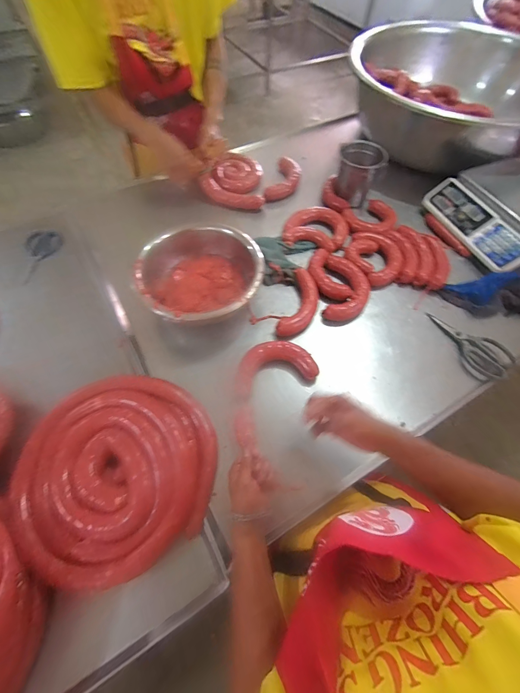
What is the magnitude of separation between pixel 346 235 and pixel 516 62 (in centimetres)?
83.1

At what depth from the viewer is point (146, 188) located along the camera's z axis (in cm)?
82.7

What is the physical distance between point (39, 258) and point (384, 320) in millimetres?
936

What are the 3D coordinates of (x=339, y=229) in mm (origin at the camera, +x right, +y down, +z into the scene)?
(228, -337, 816)

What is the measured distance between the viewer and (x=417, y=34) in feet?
3.454

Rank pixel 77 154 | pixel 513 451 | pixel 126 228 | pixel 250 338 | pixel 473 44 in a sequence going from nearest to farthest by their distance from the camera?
pixel 250 338
pixel 126 228
pixel 473 44
pixel 513 451
pixel 77 154

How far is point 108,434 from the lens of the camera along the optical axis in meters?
0.520

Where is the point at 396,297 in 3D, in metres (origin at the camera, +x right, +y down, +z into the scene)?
(0.355, -0.127, 0.737)

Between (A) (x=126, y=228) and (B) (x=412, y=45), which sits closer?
(A) (x=126, y=228)

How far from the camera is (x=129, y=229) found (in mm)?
830

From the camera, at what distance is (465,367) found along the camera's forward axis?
652mm

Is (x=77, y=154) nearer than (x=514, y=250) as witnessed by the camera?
No

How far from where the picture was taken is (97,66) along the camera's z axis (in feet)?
2.391

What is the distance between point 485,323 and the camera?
2.347ft

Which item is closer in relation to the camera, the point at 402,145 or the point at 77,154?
the point at 402,145

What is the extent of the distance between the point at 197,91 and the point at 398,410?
3.465ft

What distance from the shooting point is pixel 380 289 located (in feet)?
2.496

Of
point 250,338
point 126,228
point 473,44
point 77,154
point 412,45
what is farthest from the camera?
point 77,154

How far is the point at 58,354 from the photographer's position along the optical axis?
647 millimetres

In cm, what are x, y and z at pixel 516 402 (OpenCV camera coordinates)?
(131.6, 28.7, 146.2)

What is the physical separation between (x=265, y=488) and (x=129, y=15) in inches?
42.84

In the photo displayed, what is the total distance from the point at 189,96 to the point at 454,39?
3.108 ft

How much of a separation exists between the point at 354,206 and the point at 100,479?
975mm
